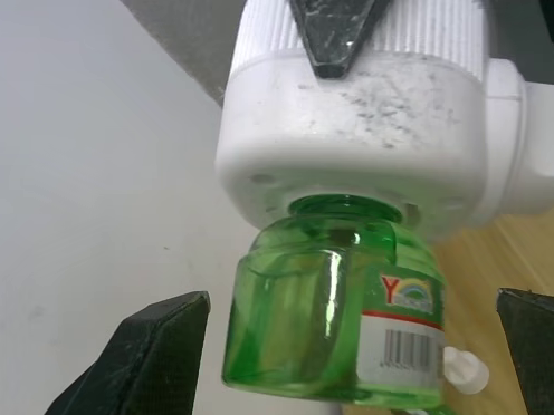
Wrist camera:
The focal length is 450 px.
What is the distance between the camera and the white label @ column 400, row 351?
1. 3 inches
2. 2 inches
1
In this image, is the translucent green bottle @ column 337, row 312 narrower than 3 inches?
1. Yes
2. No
1
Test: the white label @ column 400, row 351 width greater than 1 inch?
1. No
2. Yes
1
